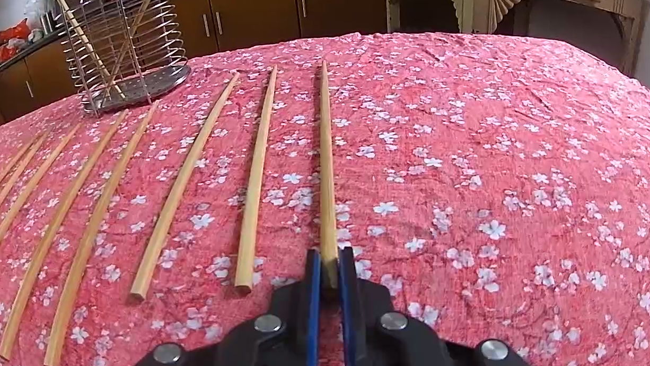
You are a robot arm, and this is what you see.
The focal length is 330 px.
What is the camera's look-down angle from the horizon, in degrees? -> 39
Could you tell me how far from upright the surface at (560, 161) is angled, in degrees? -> 90
